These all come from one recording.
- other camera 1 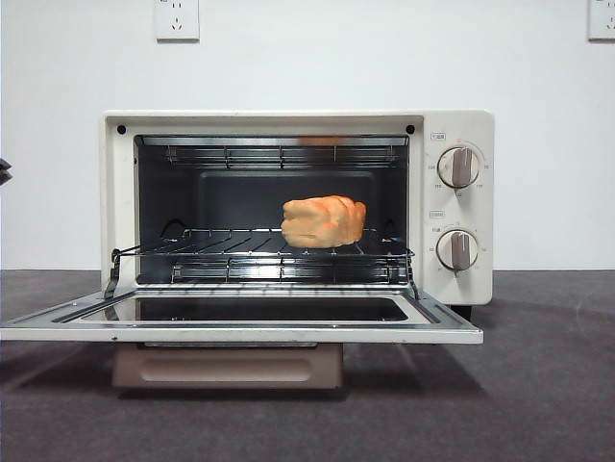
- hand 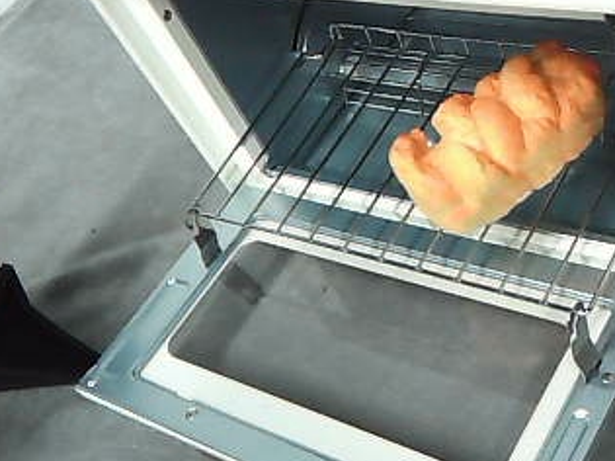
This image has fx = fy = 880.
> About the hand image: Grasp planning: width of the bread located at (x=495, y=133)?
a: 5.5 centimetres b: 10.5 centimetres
a: 5.5 centimetres
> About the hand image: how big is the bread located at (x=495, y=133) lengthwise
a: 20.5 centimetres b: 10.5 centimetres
b: 10.5 centimetres
